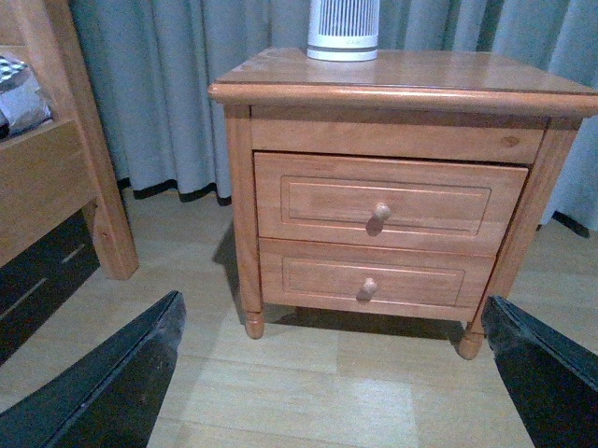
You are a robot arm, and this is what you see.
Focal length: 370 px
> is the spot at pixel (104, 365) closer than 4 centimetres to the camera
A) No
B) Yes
A
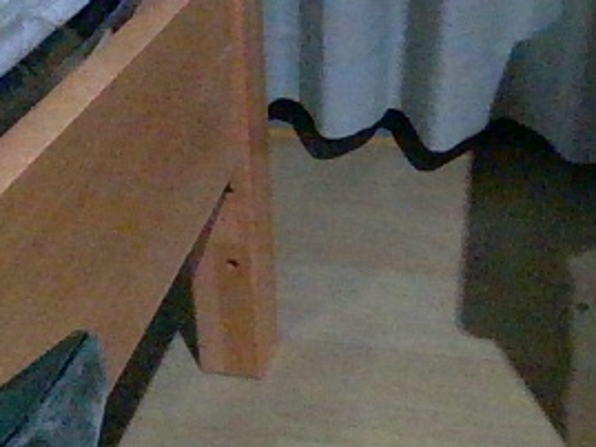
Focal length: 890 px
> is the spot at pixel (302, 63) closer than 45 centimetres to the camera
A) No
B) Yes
A
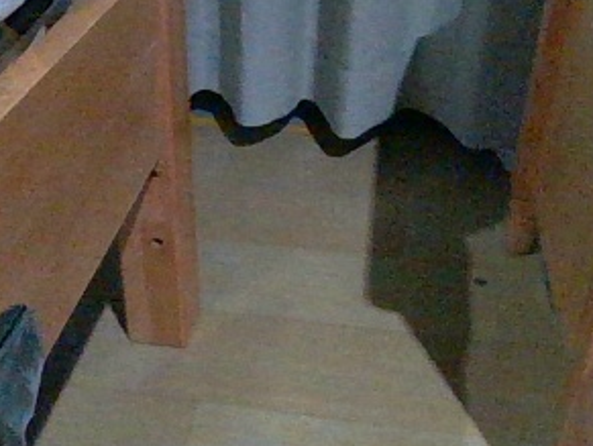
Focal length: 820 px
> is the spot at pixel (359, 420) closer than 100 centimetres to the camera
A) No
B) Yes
B
